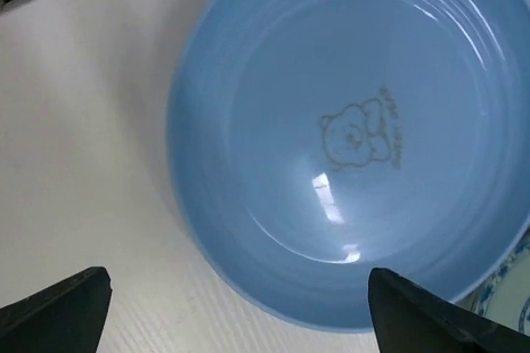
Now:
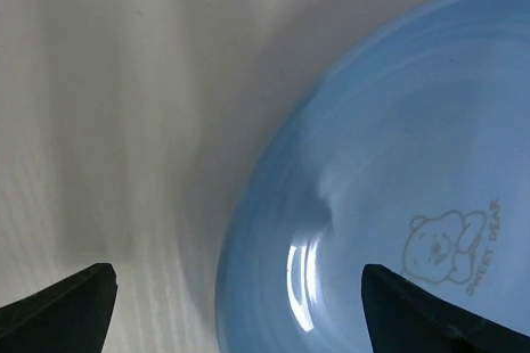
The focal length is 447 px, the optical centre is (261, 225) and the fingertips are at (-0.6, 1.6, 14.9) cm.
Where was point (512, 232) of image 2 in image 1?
[409, 109]
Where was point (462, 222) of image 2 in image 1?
[362, 111]
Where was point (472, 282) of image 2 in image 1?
[394, 157]
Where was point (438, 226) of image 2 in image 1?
[343, 119]
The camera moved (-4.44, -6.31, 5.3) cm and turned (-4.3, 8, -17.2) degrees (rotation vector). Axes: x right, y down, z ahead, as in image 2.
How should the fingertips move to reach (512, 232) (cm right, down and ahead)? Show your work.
In image 1: (409, 109)
Lens distortion: small
Without the rotation = (409, 109) rotated by (4.3, -8, 17.2) degrees = (377, 118)
Parallax in x = 377 - 512 = -135 px
Pixels from centre = 377 - 261 = 116 px
Depth = (focal length * move right - pixels from centre * move ahead) / parallax = (447 * (-4.44) - 116 * 5.3) / (-135) = (-1984.68 - 614.8) / (-135) = -2599.48 / (-135) = 19.3 cm
Right of the camera = (x - centre x) * depth / focal length = (512 - 261) * 19.3 / 447 = 10.8 cm
Down from the camera = (y - centre y) * depth / focal length = (232 - 225) * 19.3 / 447 = 0.3 cm
Offset = (right, down, depth) - fingertips = (10.8, 0.3, 19.3) - (-0.6, 1.6, 14.9) = (11.4, -1.3, 4.4) cm
Between the fingers? no
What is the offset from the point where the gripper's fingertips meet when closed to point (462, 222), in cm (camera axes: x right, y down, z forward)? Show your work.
In image 1: (362, 111)
Lens distortion: small
Without the rotation = (362, 111) rotated by (4.3, -8, 17.2) degrees = (334, 104)
Parallax in x = 334 - 462 = -128 px
Pixels from centre = 334 - 261 = 73 px
Depth = (focal length * move right - pixels from centre * move ahead) / parallax = (447 * (-4.44) - 73 * 5.3) / (-128) = (-1984.68 - 386.9) / (-128) = -2371.58 / (-128) = 18.5 cm
Right of the camera = (x - centre x) * depth / focal length = (462 - 261) * 18.5 / 447 = 8.3 cm
Down from the camera = (y - centre y) * depth / focal length = (222 - 225) * 18.5 / 447 = -0.1 cm
Offset = (right, down, depth) - fingertips = (8.3, -0.1, 18.5) - (-0.6, 1.6, 14.9) = (8.9, -1.7, 3.6) cm
Between the fingers? no
